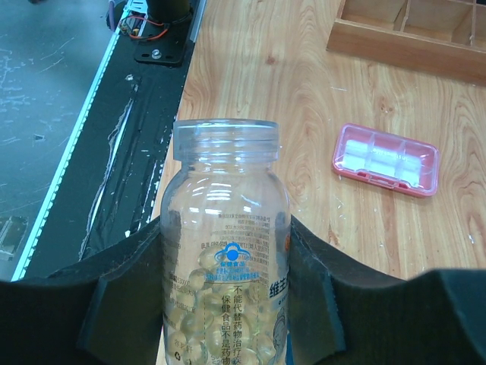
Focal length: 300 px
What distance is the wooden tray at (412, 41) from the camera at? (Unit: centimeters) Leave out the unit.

37.8

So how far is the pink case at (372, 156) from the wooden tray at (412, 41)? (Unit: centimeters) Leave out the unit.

17.1

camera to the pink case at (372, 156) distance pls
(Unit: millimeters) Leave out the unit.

341

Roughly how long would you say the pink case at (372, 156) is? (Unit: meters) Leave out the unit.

0.114

